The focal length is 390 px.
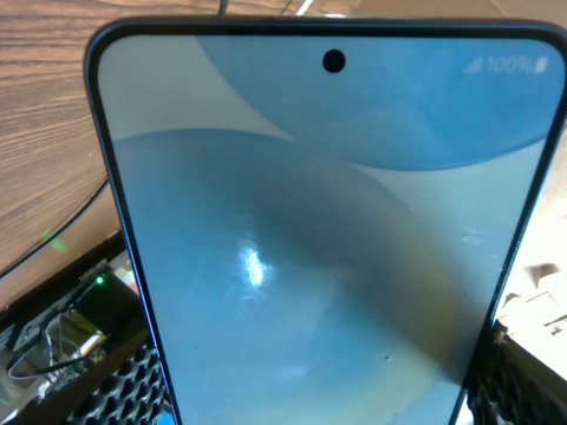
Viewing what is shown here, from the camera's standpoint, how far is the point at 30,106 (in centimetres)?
21.4

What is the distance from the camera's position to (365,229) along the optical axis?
7.3 centimetres

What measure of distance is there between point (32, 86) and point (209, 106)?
189 millimetres

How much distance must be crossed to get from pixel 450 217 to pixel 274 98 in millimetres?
39

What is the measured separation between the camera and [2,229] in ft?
0.95

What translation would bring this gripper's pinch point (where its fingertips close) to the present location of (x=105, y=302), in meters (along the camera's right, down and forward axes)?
(-0.221, 0.077, 0.384)

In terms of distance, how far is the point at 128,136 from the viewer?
6.8 centimetres

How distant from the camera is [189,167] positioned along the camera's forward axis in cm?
7.0

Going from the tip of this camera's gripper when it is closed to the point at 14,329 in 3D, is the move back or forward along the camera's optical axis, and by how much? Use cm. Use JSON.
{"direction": "forward", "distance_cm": 32.3}

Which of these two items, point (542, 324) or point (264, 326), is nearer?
point (264, 326)

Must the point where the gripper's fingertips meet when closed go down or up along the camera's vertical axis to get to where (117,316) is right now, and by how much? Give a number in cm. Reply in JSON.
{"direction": "down", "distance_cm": 9.4}

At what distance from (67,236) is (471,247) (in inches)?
16.61

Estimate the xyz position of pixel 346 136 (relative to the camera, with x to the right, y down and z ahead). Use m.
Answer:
(0.011, -0.013, 0.065)

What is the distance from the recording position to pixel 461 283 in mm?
77

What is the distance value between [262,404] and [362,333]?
3.4 cm

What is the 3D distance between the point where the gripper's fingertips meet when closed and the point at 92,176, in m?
0.31

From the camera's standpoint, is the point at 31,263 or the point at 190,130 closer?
the point at 190,130

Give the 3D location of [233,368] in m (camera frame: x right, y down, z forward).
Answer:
(-0.012, 0.038, 0.093)

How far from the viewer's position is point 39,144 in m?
0.25

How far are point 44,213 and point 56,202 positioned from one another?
0.040 ft

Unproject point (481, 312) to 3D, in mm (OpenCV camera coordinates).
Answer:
(42, 21, 80)

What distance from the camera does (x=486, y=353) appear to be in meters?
0.08

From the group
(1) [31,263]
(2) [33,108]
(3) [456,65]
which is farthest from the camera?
(1) [31,263]

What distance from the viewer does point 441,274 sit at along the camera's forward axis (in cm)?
7.6

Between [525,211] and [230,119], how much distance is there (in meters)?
0.06

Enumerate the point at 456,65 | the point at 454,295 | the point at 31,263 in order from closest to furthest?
1. the point at 456,65
2. the point at 454,295
3. the point at 31,263

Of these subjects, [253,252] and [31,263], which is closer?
[253,252]
